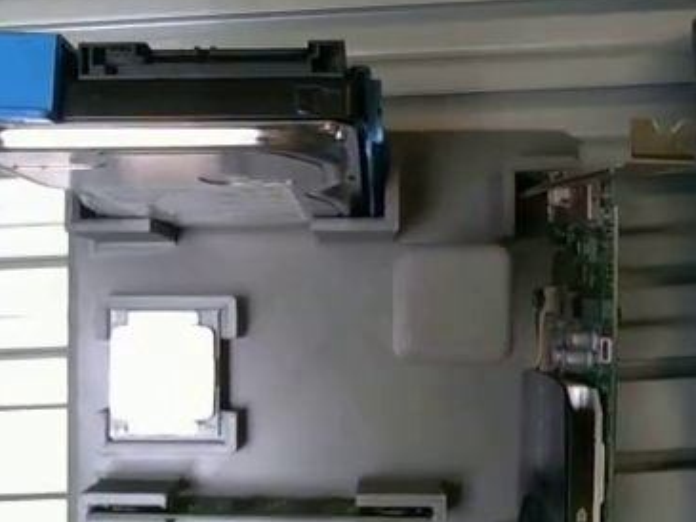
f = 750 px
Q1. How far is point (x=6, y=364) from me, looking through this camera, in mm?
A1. 329

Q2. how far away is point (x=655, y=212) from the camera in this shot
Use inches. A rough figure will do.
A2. 13

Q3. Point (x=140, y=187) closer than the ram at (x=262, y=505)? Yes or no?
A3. Yes

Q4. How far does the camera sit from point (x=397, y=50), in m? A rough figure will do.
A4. 0.34

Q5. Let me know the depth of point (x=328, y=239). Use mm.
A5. 315

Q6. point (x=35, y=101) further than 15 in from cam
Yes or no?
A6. No

